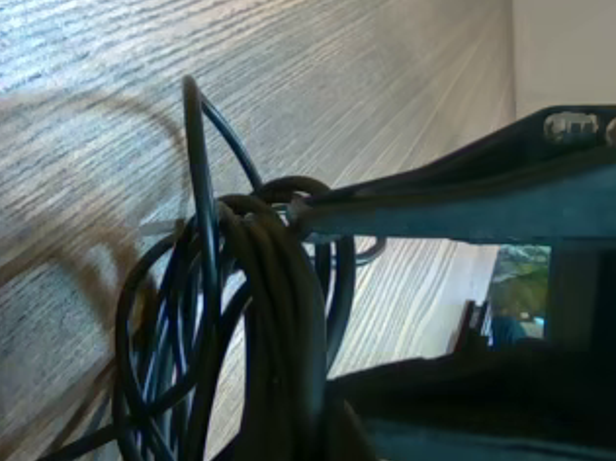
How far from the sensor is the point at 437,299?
0.500 m

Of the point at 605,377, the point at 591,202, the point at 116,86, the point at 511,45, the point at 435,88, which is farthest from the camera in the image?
the point at 511,45

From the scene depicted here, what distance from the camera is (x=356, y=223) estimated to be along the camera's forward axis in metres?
0.105

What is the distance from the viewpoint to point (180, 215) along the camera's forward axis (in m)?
0.190

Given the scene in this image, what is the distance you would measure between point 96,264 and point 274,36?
0.120 m

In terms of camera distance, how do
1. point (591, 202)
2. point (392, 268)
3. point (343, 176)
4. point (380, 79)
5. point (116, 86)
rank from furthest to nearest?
1. point (392, 268)
2. point (380, 79)
3. point (343, 176)
4. point (116, 86)
5. point (591, 202)

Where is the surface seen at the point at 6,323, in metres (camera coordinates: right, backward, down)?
(-0.064, -0.136, 0.020)

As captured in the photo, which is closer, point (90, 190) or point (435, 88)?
point (90, 190)

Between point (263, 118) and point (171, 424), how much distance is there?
11.5 cm

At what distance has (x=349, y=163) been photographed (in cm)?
31.2

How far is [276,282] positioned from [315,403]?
0.021m

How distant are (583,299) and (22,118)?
131 mm

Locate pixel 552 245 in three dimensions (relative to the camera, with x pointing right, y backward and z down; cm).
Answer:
(4.0, -10.4, 0.2)

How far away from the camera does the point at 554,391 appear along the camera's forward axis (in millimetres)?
134

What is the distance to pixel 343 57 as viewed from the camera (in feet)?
0.977

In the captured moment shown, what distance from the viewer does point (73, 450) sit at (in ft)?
0.497

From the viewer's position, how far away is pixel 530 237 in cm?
10.2

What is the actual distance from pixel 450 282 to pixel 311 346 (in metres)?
0.463

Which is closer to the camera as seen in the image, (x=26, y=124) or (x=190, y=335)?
(x=26, y=124)

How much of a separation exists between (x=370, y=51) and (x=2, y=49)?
0.754 ft

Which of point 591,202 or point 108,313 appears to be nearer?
point 591,202

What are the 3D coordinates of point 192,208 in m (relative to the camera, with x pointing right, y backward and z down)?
(-0.035, -0.195, -0.007)

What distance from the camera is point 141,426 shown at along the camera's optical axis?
0.158 meters
